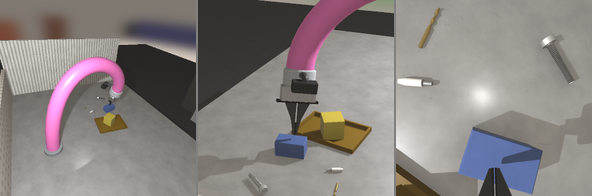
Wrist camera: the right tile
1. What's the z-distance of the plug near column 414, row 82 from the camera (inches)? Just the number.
6
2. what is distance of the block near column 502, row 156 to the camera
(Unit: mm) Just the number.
135
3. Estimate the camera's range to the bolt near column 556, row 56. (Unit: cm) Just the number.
19
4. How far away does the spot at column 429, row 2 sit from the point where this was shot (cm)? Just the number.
19
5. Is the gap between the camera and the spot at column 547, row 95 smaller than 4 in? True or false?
False
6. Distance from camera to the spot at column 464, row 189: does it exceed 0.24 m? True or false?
False
